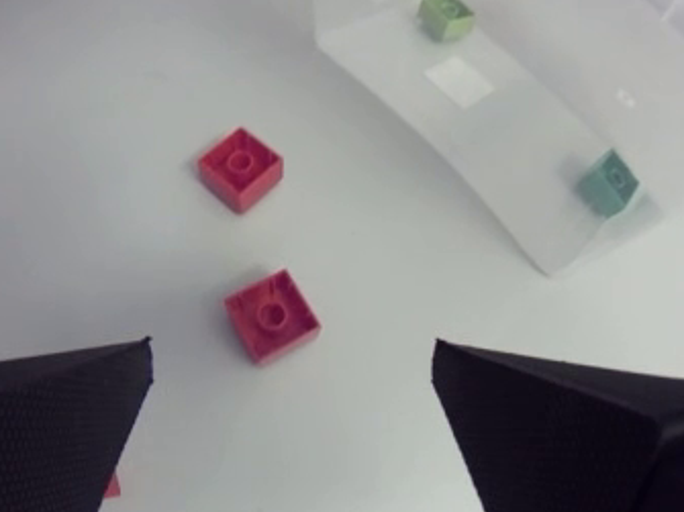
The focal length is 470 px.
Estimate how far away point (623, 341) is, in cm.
22.1
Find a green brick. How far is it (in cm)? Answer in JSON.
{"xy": [446, 15], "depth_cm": 30.5}
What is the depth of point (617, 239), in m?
0.251
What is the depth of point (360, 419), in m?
0.201
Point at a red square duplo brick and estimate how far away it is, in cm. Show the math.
Location: (272, 319)
Edge pixels: (255, 284), (289, 349)
Apparent size = sqrt((289 - 255)^2 + (349 - 284)^2) = 73 px
True size ≈ 3.3 cm
Depth = focal length * true size / apparent size = 470 * 3.3 / 73 = 21.2 cm
